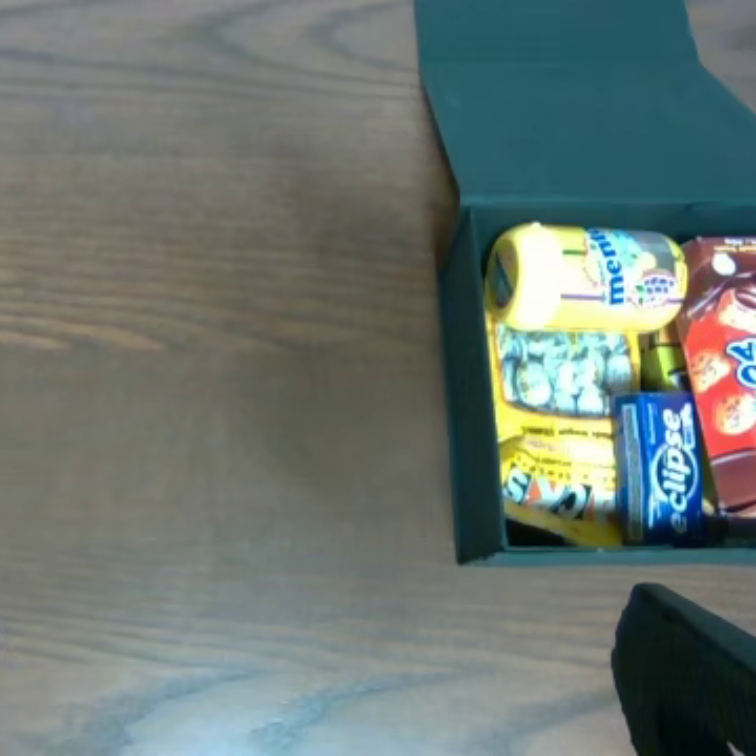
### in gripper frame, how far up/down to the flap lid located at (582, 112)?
Up: 3.5 centimetres

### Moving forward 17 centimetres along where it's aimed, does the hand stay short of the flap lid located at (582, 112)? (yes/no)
Yes

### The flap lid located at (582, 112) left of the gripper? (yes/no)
No

